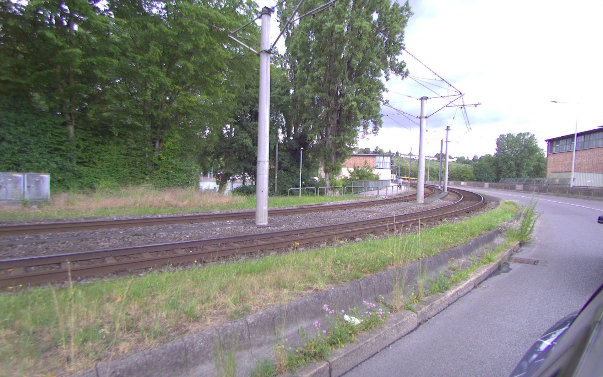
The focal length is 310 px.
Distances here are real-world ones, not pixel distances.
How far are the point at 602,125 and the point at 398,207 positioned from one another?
149ft

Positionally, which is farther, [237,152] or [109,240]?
[237,152]

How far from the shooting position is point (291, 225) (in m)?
10.3

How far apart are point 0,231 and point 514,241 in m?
12.2

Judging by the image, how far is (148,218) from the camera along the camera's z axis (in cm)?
1066

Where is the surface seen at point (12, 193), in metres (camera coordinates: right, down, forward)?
(-10.40, 0.31, 11.36)

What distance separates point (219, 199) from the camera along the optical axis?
15126mm

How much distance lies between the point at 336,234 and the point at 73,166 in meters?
13.2

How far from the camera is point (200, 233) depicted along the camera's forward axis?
8218 mm

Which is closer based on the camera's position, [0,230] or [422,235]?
[422,235]

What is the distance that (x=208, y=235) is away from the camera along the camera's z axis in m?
8.18

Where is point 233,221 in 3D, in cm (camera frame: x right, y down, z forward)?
(-207, 113, 1001)

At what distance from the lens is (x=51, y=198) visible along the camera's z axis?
12643 millimetres

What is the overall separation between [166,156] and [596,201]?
106 ft

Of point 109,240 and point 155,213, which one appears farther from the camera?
point 155,213

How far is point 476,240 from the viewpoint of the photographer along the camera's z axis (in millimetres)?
6673

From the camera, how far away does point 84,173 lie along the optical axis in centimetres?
1466

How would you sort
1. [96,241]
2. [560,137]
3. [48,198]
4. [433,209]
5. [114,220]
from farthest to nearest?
[560,137], [433,209], [48,198], [114,220], [96,241]

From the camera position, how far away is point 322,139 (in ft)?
86.3

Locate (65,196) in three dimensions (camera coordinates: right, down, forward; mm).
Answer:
(-8797, 422, 11825)

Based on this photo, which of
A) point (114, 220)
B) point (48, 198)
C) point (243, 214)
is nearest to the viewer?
point (114, 220)

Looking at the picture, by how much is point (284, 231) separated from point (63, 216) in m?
7.57

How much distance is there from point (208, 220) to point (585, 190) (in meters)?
38.3
